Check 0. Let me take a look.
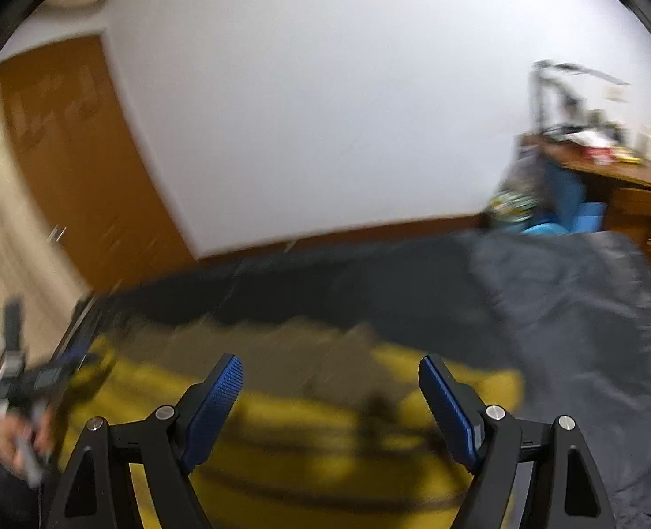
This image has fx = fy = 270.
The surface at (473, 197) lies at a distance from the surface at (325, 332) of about 1.5 m.
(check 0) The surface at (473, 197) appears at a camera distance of 1.4 m.
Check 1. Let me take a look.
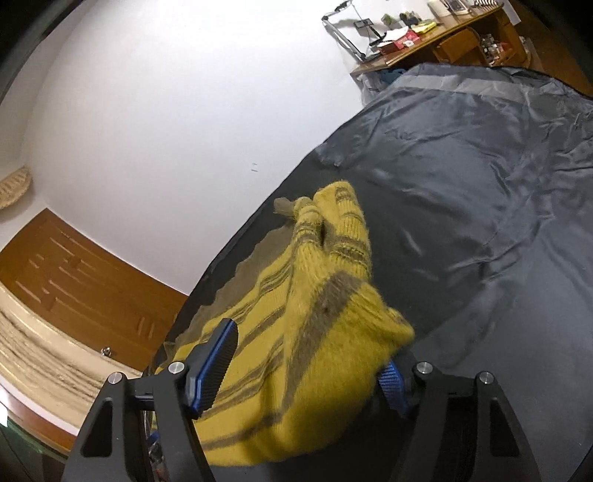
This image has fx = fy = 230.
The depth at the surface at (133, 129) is 1.1 m.
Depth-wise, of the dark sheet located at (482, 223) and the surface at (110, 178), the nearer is the dark sheet located at (482, 223).
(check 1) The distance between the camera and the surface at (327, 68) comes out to 1.1 m.
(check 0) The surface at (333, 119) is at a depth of 1.3 m.
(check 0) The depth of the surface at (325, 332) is 0.3 m.
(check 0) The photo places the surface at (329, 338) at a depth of 0.3 m.
